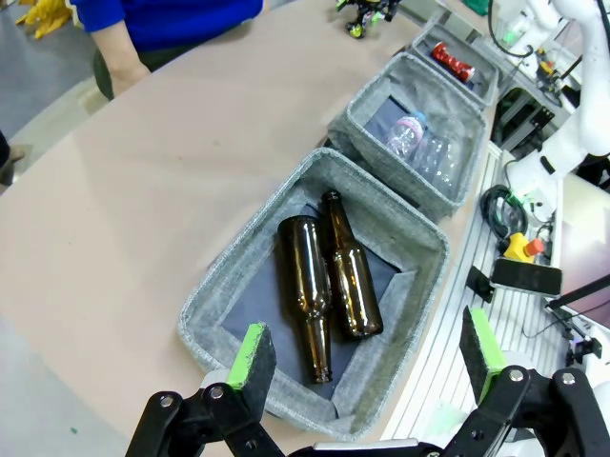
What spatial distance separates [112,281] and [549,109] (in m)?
2.058

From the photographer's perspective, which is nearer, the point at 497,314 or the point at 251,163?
the point at 251,163

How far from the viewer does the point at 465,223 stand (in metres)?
0.585

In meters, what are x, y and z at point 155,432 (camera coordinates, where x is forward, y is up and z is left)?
(0.076, -0.053, 0.040)

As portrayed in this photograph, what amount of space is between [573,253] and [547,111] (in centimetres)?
117.7

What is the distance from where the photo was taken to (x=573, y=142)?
67.9cm

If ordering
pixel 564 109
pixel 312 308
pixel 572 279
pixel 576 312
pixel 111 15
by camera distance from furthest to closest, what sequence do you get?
pixel 564 109, pixel 572 279, pixel 576 312, pixel 111 15, pixel 312 308

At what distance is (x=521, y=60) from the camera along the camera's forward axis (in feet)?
4.711

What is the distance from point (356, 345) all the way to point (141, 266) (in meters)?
0.280

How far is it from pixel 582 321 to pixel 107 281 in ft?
3.349

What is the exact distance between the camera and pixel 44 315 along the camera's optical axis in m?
0.315

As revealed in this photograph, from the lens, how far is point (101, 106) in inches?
56.89

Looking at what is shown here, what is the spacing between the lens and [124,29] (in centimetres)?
47.1

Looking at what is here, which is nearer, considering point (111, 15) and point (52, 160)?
point (52, 160)

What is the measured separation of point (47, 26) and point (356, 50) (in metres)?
2.101

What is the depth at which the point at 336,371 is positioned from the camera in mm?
390

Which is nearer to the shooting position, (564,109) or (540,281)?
(540,281)

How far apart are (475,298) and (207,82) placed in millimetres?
693

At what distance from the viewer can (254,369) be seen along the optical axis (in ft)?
0.360

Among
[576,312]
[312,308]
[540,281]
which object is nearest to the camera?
[312,308]

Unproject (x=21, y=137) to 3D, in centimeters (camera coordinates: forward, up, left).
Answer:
(122.9, 46.8, 138.0)

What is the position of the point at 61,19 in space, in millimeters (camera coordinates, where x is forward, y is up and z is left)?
(1504, 1376, 1564)

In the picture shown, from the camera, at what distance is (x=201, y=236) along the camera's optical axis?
1.383ft
